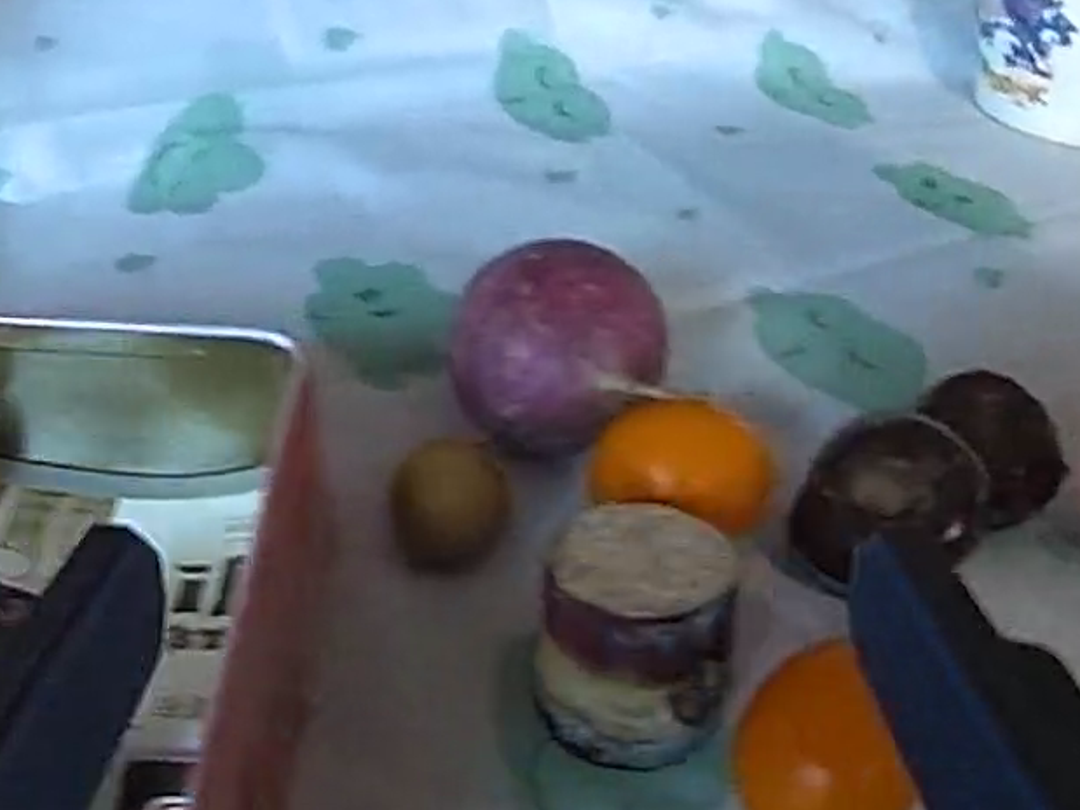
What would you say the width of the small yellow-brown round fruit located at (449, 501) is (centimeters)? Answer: That'd be about 2.5 centimeters.
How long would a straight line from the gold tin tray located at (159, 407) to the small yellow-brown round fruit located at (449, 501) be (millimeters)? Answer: Just about 67 millimeters.
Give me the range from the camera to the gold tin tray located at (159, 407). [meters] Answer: It's about 0.224 meters away.
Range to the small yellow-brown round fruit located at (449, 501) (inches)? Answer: That's 8.4 inches.
